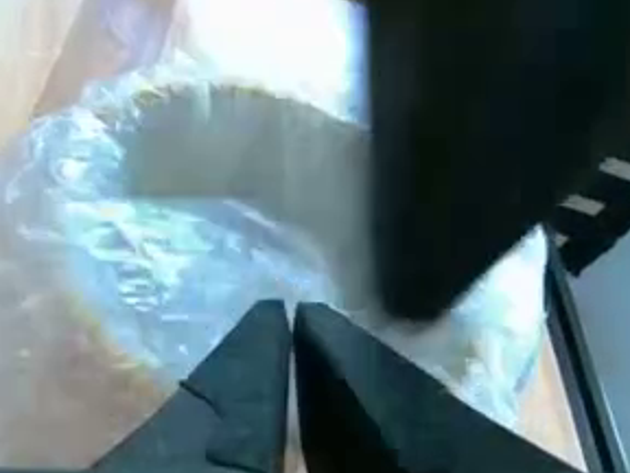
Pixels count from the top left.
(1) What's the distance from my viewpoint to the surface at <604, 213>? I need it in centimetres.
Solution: 56.9 cm.
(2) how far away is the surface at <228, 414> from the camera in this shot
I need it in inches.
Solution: 2.8 in.
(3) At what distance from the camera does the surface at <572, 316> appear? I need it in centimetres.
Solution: 33.1 cm.
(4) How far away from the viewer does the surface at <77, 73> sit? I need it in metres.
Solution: 0.302 m.
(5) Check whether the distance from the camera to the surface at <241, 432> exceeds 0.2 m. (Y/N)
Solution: N.
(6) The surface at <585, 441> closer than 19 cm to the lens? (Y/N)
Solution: N.
